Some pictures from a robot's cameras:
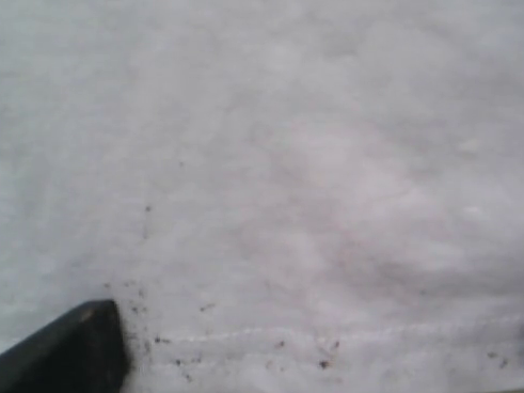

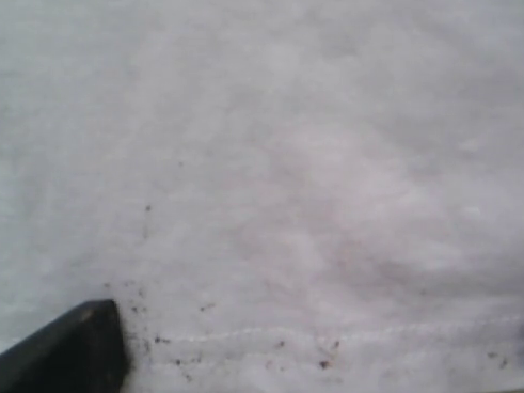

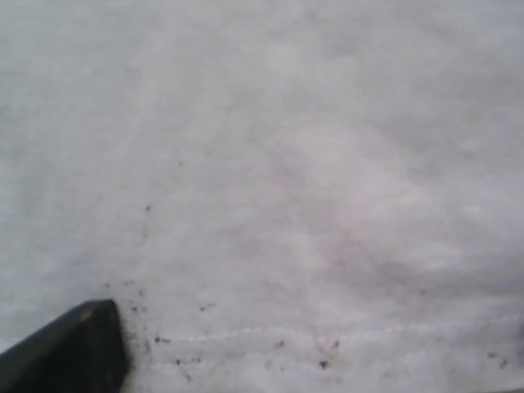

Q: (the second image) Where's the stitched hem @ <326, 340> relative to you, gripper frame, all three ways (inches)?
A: left by 0.0, down by 0.1, forward by 0.1
